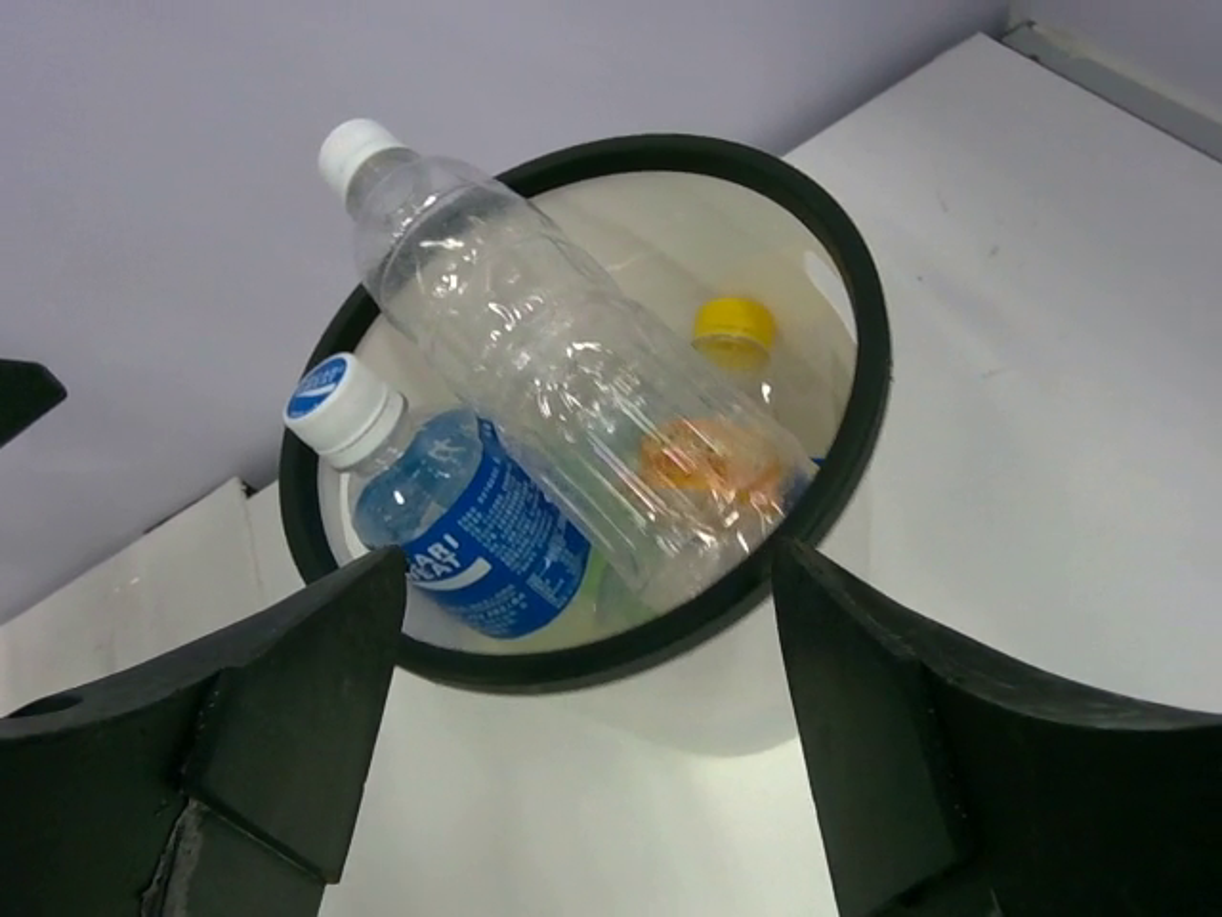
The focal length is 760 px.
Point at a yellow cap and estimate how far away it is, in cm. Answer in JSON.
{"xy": [732, 325], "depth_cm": 29.5}
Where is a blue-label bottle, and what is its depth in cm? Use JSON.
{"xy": [478, 537], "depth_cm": 23.9}
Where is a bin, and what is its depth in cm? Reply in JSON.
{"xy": [865, 413], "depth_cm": 18.6}
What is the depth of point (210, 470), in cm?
60.7
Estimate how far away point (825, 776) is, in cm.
11.6
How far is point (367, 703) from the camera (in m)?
0.13
